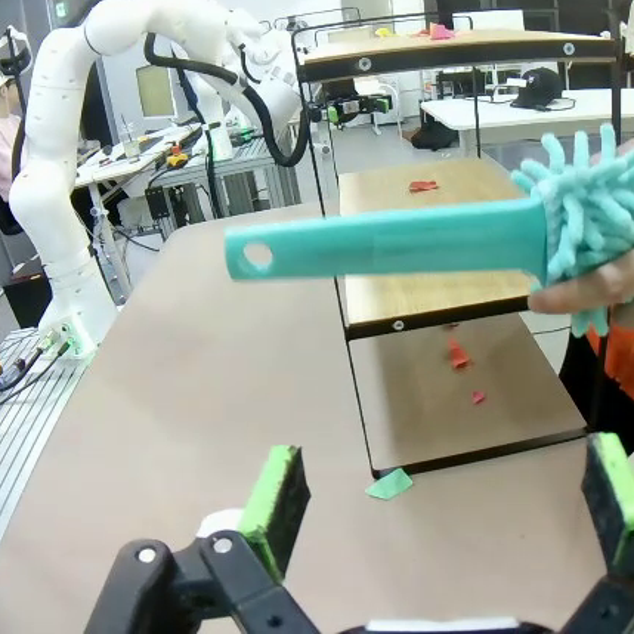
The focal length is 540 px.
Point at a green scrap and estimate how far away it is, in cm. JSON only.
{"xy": [387, 486], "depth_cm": 44.8}
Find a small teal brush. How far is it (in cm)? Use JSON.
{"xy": [584, 213], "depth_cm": 20.3}
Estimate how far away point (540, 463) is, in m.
0.437
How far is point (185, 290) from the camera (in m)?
0.895
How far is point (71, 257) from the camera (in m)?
0.888
